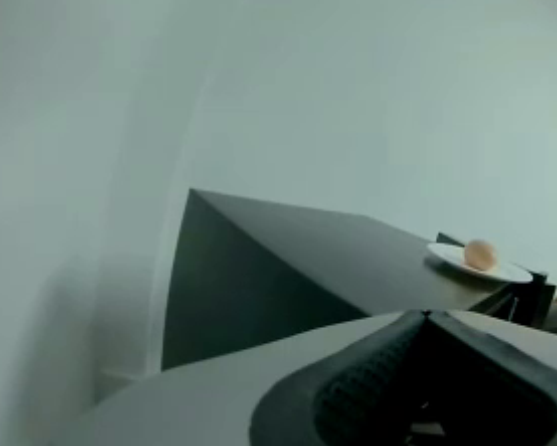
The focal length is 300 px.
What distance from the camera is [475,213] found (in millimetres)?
992

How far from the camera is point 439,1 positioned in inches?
29.17

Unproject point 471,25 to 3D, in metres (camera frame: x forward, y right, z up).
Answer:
(0.771, 0.626, 0.709)

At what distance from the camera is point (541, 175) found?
3.265 feet

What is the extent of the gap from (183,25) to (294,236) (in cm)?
65.7

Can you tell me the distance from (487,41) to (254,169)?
3.108ft

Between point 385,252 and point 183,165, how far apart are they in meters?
0.608

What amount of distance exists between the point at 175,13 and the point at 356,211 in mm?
732

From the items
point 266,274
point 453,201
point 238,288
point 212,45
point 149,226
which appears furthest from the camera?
point 453,201

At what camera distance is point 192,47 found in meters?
0.724

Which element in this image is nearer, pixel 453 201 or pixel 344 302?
pixel 344 302

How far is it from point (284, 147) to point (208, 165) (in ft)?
0.665

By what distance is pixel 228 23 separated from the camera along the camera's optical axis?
722 millimetres

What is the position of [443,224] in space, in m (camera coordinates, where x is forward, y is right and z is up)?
(0.981, 0.573, -0.020)

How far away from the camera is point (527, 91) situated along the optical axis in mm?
867

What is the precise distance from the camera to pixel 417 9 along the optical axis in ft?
2.449

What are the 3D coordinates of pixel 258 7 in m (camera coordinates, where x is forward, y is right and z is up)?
(0.718, -0.097, 0.550)

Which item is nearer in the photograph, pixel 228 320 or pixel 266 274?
pixel 266 274

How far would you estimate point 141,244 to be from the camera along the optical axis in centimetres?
85.3

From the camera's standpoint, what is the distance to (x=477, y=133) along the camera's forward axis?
89.7cm

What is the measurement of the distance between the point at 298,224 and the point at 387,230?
20.9 centimetres

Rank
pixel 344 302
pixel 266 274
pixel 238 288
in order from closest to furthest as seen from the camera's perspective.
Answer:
pixel 344 302
pixel 266 274
pixel 238 288

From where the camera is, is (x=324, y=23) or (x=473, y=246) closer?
(x=473, y=246)
